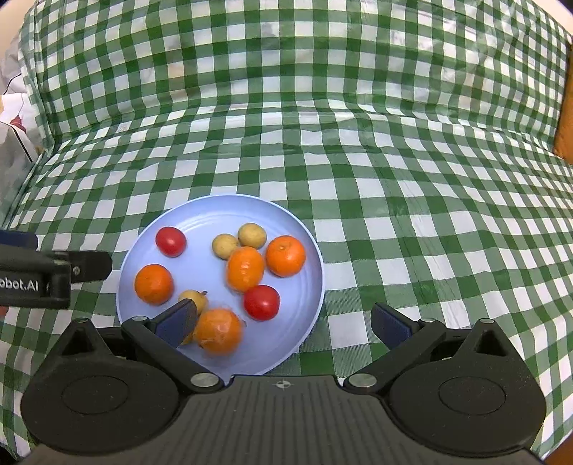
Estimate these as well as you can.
2 centimetres of clearance, enough for the tomato seen at x=261, y=300? Answer: No.
How far away does the light blue plate seen at x=269, y=341 sit from the point where this was shot? Answer: 21.5 centimetres.
How far apart, point to point, are the yellow fruit seen at x=251, y=234 and the tomato seen at x=261, y=300? Answer: 7.2 centimetres.
If I'm looking through this camera, how far away is the tomato seen at x=261, y=300? Answer: 21.6 centimetres.
Which one is deeper in the image, the checked cloth seen at x=400, y=125 or the yellow fruit seen at x=251, y=234? Answer: The checked cloth.
